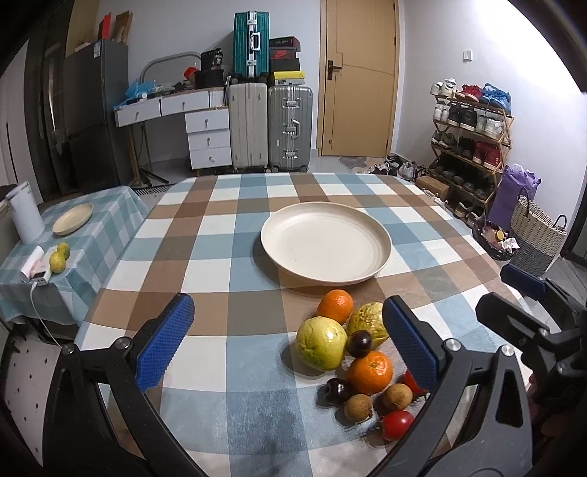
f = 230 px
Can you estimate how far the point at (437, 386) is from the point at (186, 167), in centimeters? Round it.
234
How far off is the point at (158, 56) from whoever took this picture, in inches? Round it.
55
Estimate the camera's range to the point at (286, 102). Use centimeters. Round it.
155
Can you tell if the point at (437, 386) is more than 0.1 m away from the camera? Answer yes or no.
No
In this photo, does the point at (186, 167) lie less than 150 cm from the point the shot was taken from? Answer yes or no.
No
